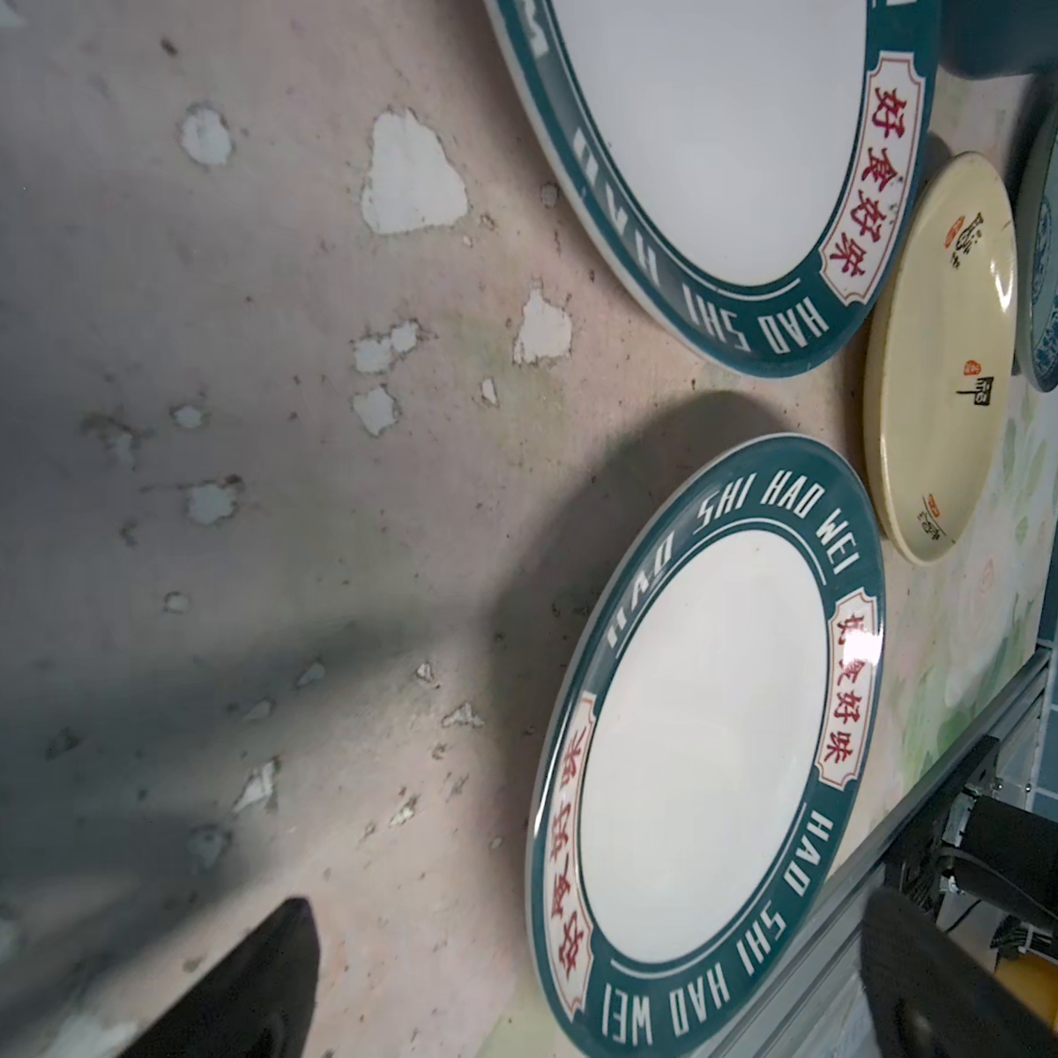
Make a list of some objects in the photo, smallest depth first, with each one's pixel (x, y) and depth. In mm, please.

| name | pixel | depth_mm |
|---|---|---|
| white plate with green rim | [745, 169] | 155 |
| white plate with green rim | [708, 739] | 194 |
| cream yellow plate | [942, 338] | 275 |

